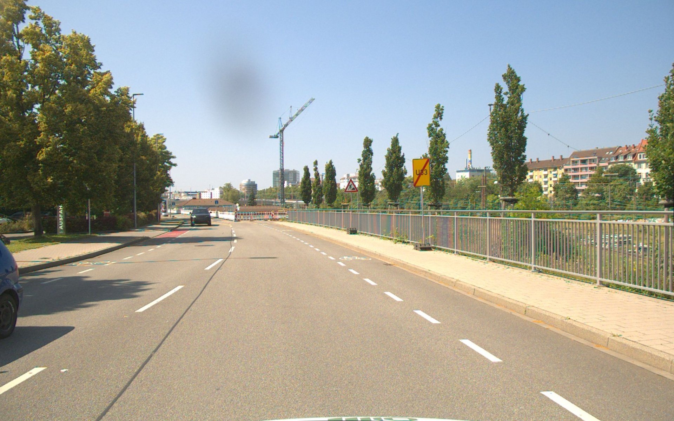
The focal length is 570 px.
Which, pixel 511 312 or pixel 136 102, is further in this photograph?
pixel 136 102

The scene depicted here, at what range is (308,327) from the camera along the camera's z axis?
24.0 ft

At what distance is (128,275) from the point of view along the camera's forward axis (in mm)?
13367

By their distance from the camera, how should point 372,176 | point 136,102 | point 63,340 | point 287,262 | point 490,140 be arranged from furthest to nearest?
point 372,176 → point 136,102 → point 490,140 → point 287,262 → point 63,340

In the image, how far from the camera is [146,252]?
21.4m

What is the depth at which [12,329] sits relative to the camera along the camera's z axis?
22.9 ft

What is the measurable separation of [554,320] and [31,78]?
980 inches

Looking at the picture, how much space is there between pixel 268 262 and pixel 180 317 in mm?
8098

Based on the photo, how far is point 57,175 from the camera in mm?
25405

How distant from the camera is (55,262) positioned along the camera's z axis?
54.5 feet

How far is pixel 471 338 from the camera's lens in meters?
6.75

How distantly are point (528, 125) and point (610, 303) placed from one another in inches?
368

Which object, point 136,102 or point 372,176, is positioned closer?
point 136,102

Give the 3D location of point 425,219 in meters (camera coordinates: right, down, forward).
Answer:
(3.04, 0.41, 20.65)

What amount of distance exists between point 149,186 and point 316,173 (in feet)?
54.1

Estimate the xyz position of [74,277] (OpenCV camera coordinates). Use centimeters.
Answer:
(-632, 158, 1337)

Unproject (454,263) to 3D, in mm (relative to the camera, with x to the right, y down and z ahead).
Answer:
(2899, 1385, 14674)

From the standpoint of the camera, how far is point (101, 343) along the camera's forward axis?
6.55 metres

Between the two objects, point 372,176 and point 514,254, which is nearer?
point 514,254

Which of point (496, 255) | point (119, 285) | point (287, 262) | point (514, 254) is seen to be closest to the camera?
point (119, 285)

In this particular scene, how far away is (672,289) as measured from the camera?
9.10 metres

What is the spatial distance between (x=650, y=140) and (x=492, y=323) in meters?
5.21

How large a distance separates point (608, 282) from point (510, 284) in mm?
1783
